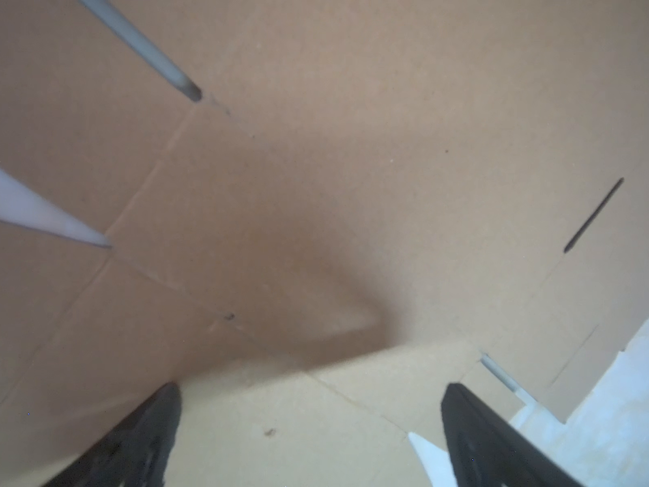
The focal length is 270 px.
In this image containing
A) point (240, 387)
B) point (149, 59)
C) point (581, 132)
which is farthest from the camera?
point (581, 132)

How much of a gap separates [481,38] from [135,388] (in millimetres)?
156

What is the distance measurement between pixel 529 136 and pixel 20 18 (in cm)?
15.6

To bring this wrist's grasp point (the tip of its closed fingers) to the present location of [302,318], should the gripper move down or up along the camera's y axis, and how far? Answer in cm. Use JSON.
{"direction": "up", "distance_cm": 2.6}

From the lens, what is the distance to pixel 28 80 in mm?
61

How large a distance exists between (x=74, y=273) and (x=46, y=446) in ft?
0.176

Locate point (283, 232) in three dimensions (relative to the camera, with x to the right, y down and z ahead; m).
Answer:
(-0.013, -0.003, 0.085)

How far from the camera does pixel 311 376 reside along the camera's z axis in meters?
0.100

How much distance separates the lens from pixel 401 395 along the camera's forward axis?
117 millimetres

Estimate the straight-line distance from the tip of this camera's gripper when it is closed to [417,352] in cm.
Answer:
4.9

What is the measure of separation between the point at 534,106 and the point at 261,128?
102 millimetres

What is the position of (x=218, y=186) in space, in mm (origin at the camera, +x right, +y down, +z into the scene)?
(-31, -15, 77)

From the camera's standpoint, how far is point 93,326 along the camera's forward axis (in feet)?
0.251

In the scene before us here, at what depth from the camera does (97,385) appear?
80mm

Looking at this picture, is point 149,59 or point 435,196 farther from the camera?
point 435,196

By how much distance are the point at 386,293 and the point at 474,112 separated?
0.067 meters

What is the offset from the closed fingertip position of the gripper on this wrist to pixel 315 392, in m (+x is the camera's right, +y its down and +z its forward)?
(0.003, 0.002, 0.009)

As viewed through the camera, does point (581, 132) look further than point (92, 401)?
Yes

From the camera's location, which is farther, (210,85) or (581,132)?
(581,132)

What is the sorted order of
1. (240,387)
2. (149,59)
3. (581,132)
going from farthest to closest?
(581,132) > (240,387) > (149,59)

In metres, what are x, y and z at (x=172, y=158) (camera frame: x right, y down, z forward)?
(-0.042, -0.022, 0.073)

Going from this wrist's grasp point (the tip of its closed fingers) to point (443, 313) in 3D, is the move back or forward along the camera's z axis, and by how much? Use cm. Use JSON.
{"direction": "forward", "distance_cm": 2.0}

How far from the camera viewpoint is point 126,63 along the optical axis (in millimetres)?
67

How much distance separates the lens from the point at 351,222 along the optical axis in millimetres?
92

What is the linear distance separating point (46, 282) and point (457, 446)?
0.424 feet

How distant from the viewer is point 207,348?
86 mm

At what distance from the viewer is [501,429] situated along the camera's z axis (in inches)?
2.88
